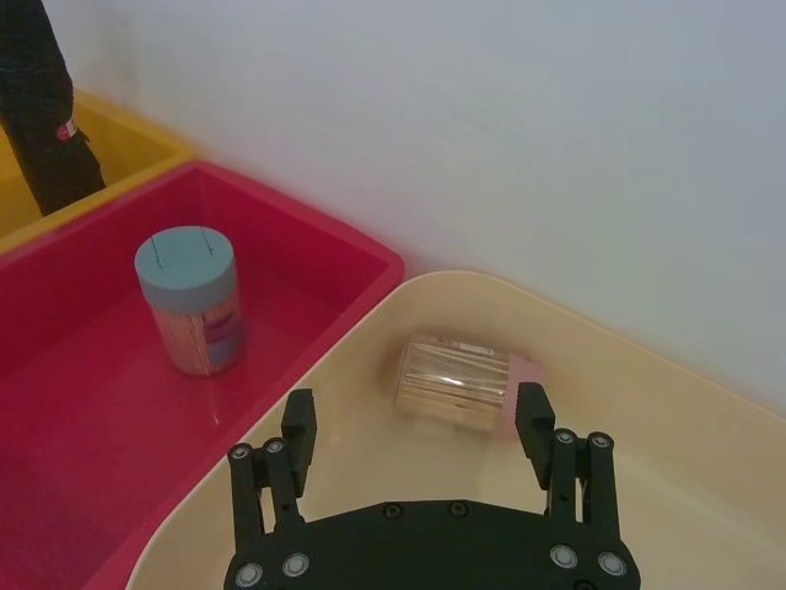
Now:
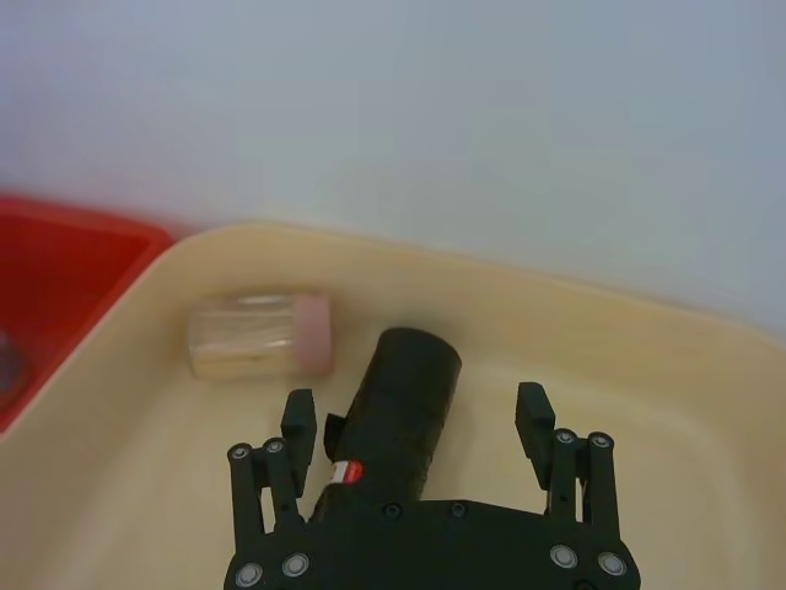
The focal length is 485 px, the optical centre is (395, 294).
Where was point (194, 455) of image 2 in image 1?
[373, 478]
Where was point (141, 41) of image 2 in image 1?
[457, 88]
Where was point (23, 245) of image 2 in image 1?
[268, 232]
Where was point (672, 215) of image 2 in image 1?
out of view
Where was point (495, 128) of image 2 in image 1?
out of view
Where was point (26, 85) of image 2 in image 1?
[330, 101]
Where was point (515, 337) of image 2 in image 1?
[728, 468]
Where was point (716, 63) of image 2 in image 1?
out of view
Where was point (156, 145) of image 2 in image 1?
[421, 178]
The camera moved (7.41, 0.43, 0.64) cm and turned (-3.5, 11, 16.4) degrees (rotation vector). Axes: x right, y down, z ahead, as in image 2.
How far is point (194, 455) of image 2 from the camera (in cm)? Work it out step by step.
In image 1: (373, 478)
Lens distortion: small
Corrected for the turn = (373, 478) rotated by (3.5, -11, -16.4) degrees = (330, 460)
Disparity in x = 330 − 194 = 136 px
Pixels from centre = 330 − 395 = -65 px
Depth = (focal length × move right − pixels from centre × move ahead) / disparity = (485 × 7.41 − (-65) × 0.64) / 136 = (3593.85 − (-41.6)) / 136 = 3635.45 / 136 = 26.7 cm
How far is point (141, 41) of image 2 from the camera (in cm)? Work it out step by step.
In image 1: (457, 88)
Lens distortion: small
Corrected for the turn = (457, 88) rotated by (3.5, -11, -16.4) degrees = (298, 55)
Disparity in x = 298 − 141 = 157 px
Pixels from centre = 298 − 395 = -97 px
Depth = (focal length × move right − pixels from centre × move ahead) / disparity = (485 × 7.41 − (-97) × 0.64) / 157 = (3593.85 − (-62.08)) / 157 = 3655.93 / 157 = 23.3 cm
